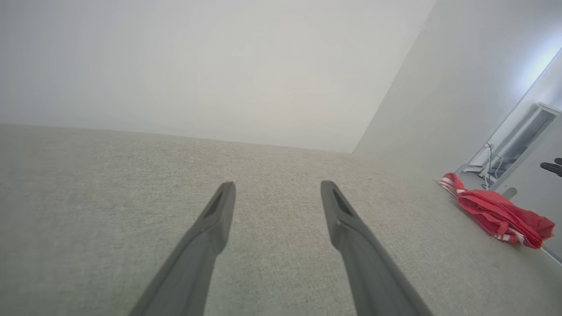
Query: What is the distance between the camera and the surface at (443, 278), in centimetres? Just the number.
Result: 22.6
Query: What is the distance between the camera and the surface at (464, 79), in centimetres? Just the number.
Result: 74.3
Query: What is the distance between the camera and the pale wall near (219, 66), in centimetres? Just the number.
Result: 45.1
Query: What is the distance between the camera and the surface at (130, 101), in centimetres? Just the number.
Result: 43.0
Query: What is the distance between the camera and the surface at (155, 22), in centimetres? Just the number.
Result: 37.0
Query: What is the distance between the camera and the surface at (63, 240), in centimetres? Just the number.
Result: 14.2
